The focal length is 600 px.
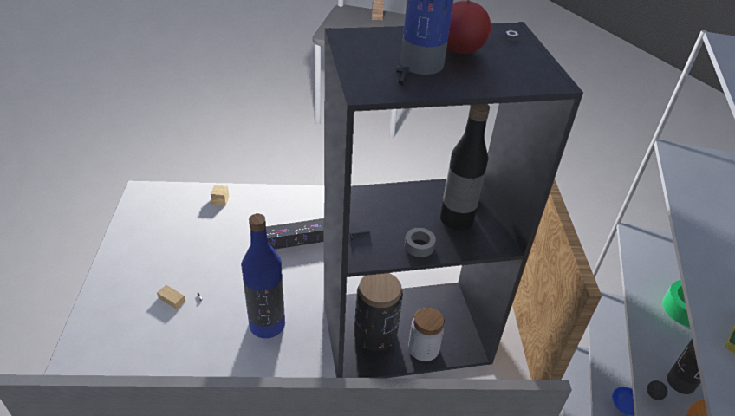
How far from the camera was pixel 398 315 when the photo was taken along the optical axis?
1161 mm

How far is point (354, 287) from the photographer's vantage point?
134.6cm

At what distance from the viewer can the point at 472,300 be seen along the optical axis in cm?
127.0

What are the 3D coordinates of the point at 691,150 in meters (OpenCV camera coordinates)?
(0.794, -0.141, 1.466)

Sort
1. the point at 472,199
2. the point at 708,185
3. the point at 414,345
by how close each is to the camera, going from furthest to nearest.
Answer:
the point at 708,185 → the point at 414,345 → the point at 472,199

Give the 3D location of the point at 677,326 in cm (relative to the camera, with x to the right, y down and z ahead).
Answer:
(73.6, 28.1, 141.9)

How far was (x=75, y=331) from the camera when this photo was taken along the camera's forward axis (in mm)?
1220

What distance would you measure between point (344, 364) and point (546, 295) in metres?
0.412

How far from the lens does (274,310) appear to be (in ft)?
3.878

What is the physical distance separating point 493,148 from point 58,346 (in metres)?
0.934

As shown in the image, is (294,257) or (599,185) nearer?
(294,257)

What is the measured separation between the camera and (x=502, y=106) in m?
1.034

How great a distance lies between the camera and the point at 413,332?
1158 millimetres

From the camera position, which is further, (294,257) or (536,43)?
(294,257)

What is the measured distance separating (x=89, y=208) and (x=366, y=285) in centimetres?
175.4

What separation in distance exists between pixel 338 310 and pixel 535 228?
0.358 metres

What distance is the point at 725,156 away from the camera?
1.455 meters
